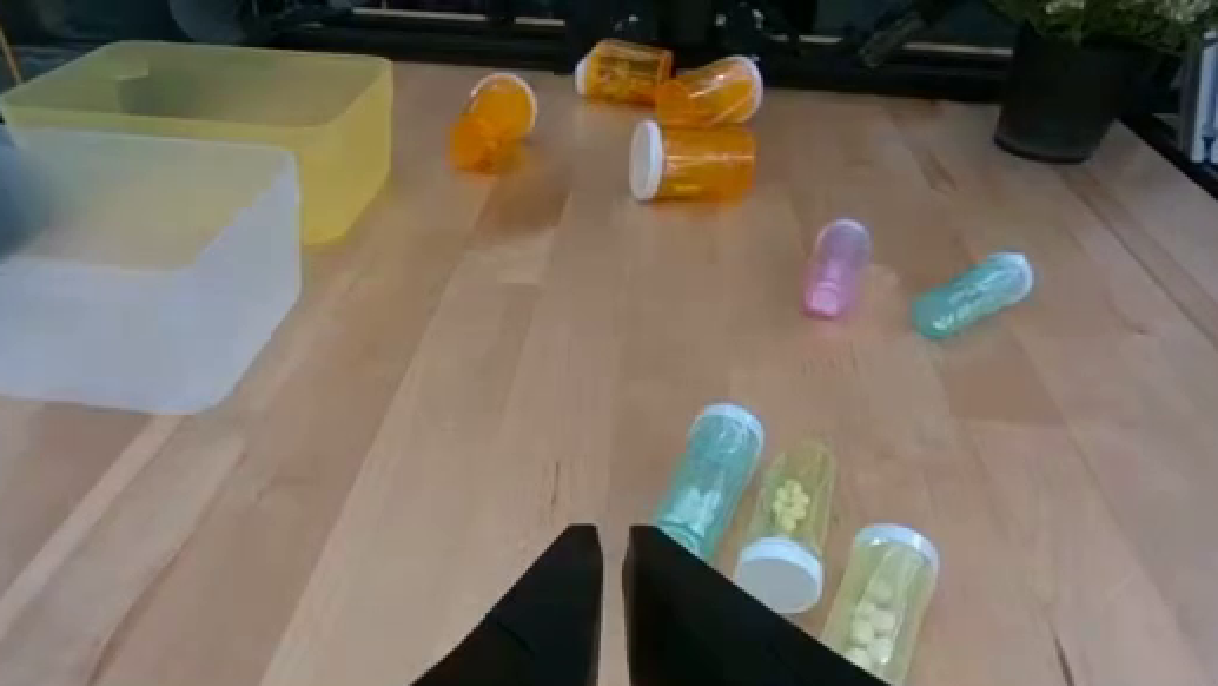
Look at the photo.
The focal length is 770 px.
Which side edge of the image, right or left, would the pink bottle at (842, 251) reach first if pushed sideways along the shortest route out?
Right
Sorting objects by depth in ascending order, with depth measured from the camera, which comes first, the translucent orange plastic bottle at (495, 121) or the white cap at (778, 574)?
The white cap
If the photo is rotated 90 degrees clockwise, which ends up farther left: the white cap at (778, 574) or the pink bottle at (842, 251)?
The white cap
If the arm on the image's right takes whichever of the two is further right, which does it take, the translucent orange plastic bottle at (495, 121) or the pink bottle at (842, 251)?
The pink bottle
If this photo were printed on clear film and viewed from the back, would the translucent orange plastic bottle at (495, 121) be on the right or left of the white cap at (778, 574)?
Right
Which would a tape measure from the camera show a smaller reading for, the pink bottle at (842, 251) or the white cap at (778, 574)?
The white cap
